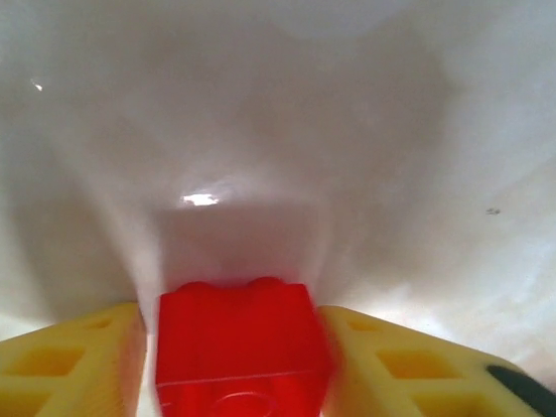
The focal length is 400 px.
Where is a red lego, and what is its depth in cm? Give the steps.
Location: (243, 352)
Edges: (158, 347), (328, 347)
Span in pixels = 328 - 158 = 170 px
Real span ≈ 3.2 cm
Depth = focal length × real span / span in pixels = 400 × 3.2 / 170 = 7.5 cm
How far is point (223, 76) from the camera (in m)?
0.063
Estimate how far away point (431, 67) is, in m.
0.065
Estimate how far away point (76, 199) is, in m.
0.073
